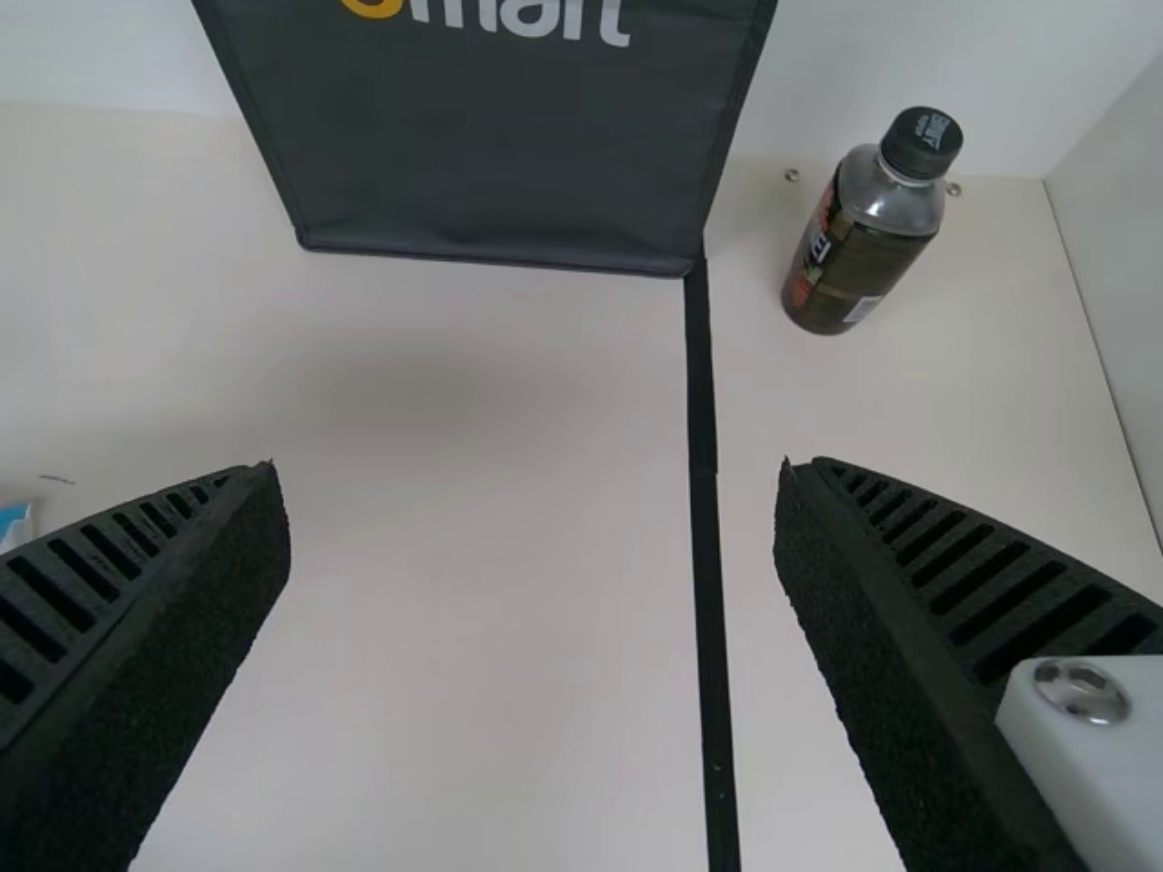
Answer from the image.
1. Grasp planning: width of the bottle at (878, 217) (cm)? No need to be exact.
To fit around the bottle at (878, 217), the fingers should spread 7 cm.
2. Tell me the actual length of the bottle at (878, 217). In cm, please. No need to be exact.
The longest side of the bottle at (878, 217) is approximately 16 cm.
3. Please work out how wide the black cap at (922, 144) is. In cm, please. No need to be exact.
The span of the black cap at (922, 144) from edge to edge is 4 cm.
